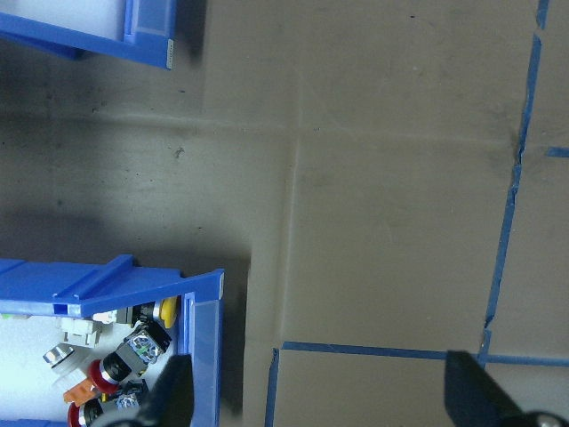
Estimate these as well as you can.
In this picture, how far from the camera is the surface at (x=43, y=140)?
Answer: Around 43 cm.
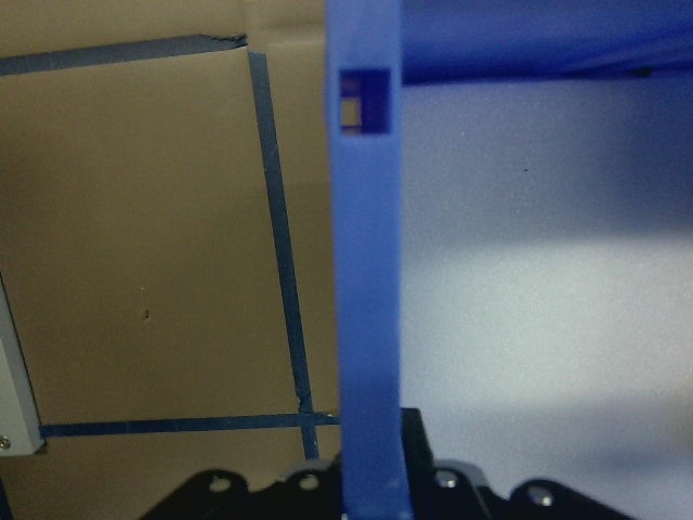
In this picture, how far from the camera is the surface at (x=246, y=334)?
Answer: Around 33 cm.
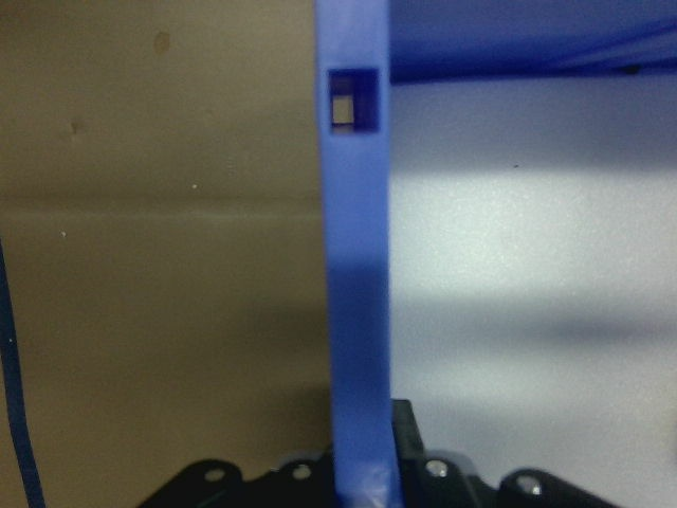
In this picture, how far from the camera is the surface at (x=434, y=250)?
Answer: Around 22 cm.
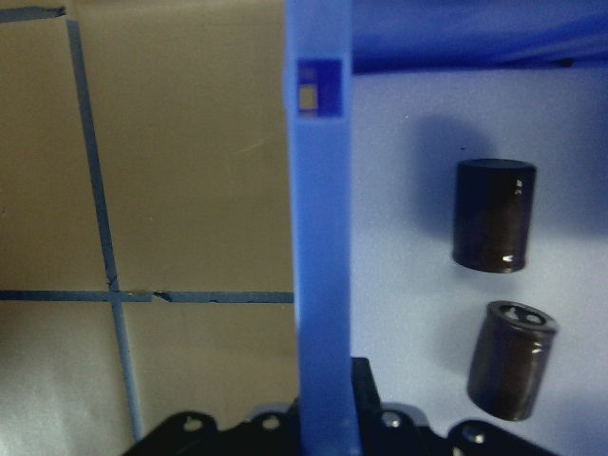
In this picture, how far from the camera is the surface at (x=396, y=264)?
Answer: Around 33 cm.
